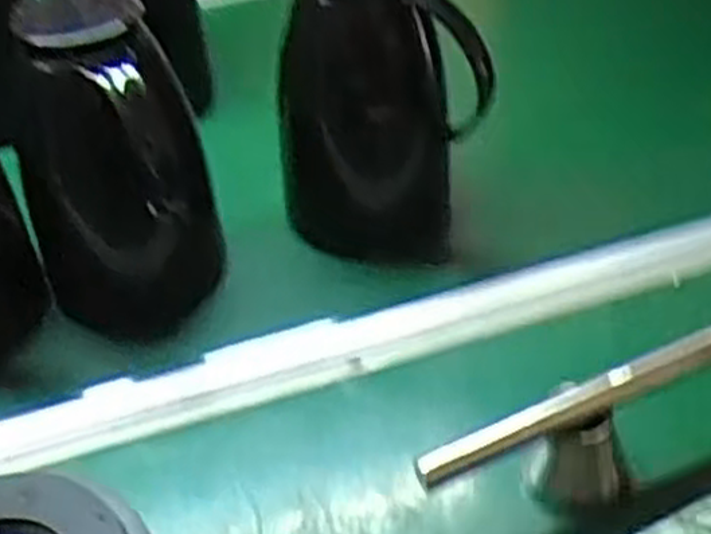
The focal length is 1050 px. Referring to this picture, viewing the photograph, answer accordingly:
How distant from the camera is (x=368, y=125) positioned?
0.80m

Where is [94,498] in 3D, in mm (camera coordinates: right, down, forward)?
(-101, 90, 412)

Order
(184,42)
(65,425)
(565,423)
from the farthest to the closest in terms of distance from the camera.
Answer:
(184,42) > (65,425) > (565,423)

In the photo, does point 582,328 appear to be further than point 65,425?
Yes

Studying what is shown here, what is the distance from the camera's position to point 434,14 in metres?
0.70

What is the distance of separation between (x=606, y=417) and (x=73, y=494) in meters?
0.31

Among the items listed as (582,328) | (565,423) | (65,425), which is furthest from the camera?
(582,328)

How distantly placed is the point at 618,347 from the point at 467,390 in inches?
4.91

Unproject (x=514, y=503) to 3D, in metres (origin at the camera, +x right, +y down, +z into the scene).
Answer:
(0.093, 0.138, 0.613)

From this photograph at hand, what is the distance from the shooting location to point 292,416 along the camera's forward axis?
684mm

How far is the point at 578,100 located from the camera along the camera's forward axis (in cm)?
148.8

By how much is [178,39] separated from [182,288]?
0.987 ft

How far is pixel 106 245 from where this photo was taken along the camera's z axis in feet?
2.42

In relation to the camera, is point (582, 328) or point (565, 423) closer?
point (565, 423)

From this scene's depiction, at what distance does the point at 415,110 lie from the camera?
0.79 metres

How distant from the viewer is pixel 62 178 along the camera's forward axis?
0.71 metres

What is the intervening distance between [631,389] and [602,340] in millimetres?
161

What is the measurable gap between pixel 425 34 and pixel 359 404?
25.4 centimetres

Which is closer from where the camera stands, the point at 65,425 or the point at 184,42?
the point at 65,425

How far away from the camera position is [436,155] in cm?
82.5

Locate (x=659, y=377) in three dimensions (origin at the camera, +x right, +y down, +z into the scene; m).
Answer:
(0.175, 0.063, 0.601)

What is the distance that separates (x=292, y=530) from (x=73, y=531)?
22.2cm

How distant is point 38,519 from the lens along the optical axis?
1.335 feet
